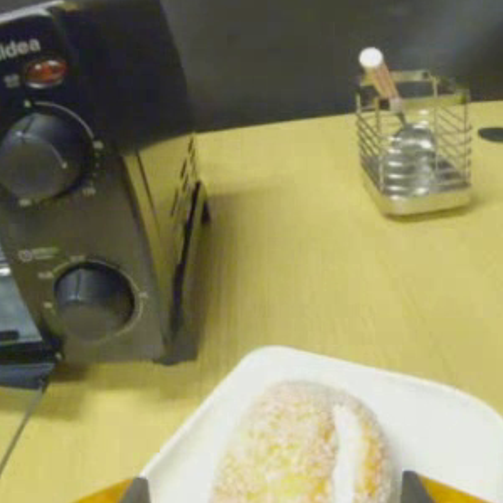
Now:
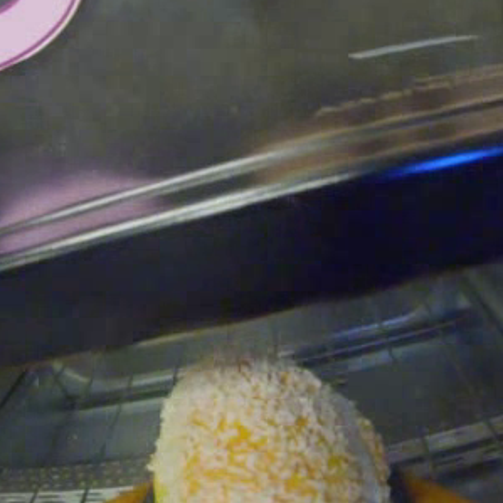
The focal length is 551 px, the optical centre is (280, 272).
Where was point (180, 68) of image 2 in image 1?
hidden
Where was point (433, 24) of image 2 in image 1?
out of view
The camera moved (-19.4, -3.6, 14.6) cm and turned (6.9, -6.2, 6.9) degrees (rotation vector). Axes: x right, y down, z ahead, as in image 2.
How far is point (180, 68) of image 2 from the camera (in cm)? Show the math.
Same point in image 1: hidden, so can't triangulate
Depth by eye ≈ 49.0 cm
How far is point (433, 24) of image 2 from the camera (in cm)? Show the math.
Same point in image 1: out of view, so can't triangulate
Depth by eye ≈ 46.2 cm
